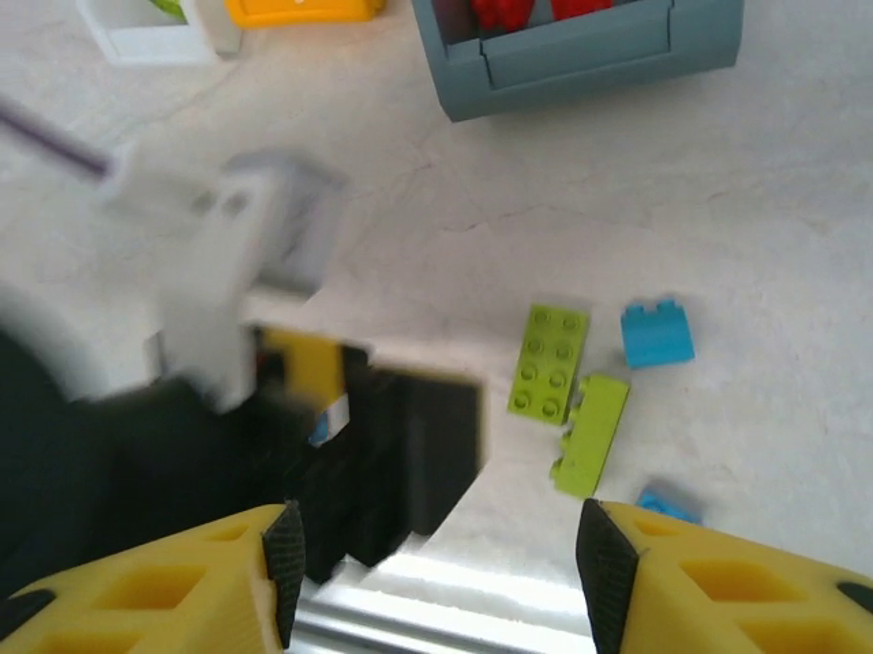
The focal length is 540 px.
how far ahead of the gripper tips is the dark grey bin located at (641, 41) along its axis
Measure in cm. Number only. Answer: 23.1
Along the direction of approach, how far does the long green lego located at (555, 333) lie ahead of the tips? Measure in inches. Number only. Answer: 7.7
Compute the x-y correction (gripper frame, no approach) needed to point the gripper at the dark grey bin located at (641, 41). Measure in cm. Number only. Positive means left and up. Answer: -10.2, 8.4
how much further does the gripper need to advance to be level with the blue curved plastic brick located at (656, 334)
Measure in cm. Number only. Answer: 17.2
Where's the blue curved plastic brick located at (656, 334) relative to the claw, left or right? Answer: right
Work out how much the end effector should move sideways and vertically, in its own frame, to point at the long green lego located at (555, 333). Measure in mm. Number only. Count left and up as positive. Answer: -67, -60
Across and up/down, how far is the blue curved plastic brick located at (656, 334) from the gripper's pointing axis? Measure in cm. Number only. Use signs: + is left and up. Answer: -11.1, -4.8
